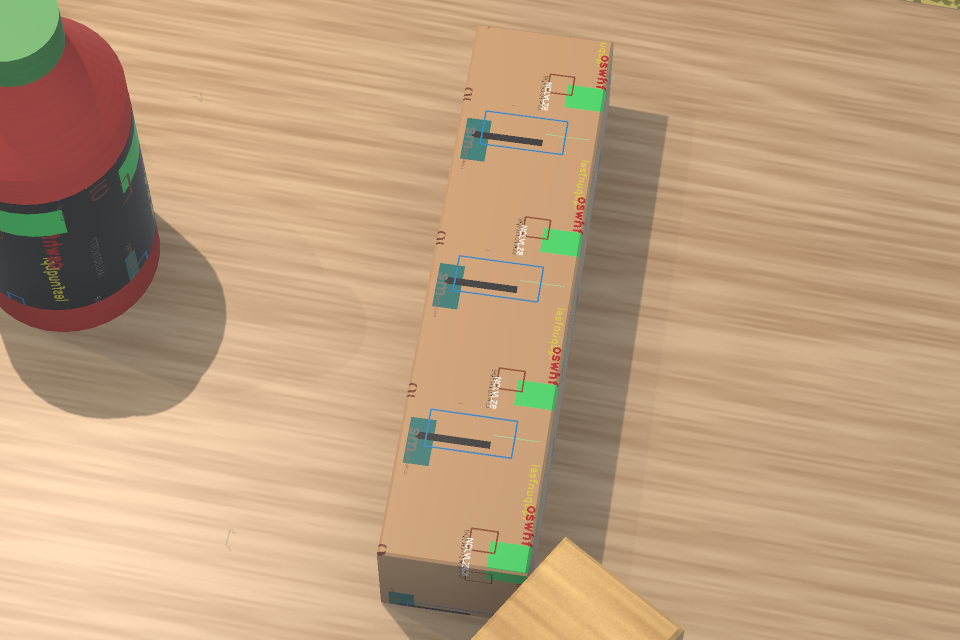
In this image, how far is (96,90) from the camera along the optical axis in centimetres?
79.7

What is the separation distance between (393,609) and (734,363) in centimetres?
13.6

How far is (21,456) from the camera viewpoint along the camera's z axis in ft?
2.817

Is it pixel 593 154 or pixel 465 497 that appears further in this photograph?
pixel 593 154

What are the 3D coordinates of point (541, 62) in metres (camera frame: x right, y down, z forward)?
(0.020, -0.082, 0.880)

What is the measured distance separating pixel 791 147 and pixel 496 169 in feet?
0.360

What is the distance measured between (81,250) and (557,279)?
14.5 cm

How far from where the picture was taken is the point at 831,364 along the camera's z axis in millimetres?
873

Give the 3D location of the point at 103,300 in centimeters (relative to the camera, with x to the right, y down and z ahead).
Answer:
(-11.9, -0.6, 86.8)

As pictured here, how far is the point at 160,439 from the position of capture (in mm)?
861

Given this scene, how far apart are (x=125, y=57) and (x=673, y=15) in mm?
186

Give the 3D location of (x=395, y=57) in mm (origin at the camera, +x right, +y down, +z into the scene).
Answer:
(-28, -88, 927)

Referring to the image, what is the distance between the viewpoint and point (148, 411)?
0.866m

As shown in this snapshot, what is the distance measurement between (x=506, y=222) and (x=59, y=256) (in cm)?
13.7

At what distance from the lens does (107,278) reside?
859mm

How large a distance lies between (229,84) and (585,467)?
0.183 m

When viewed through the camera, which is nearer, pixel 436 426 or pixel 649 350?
pixel 436 426

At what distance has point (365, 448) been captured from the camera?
0.860 metres

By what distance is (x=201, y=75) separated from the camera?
924mm

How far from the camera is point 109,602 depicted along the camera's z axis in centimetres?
83.6
